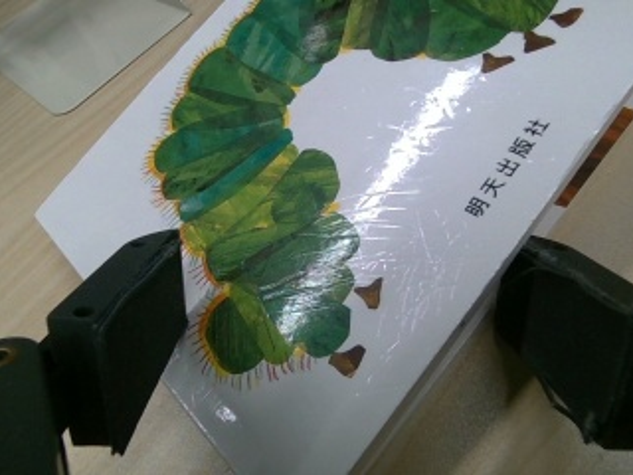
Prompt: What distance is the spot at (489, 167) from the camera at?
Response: around 85 millimetres

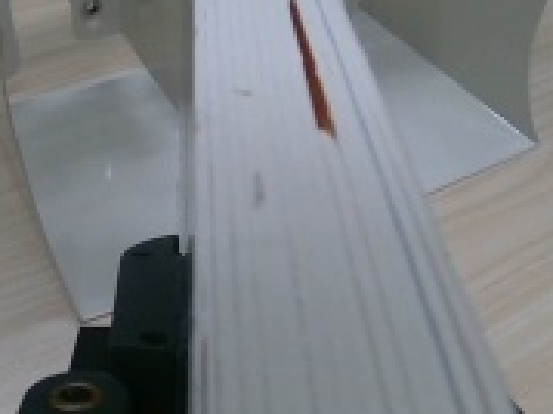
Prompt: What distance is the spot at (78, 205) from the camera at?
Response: around 273 millimetres

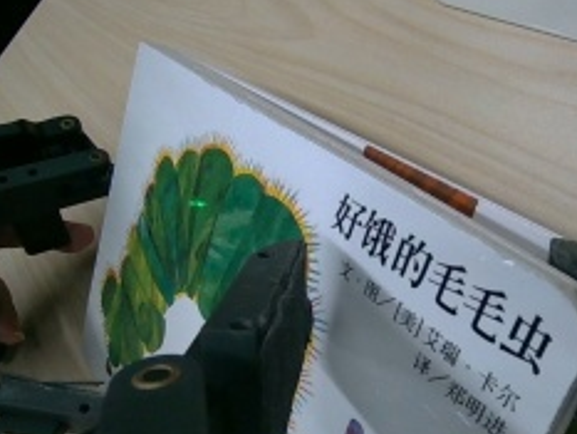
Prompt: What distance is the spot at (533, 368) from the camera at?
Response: around 73 millimetres

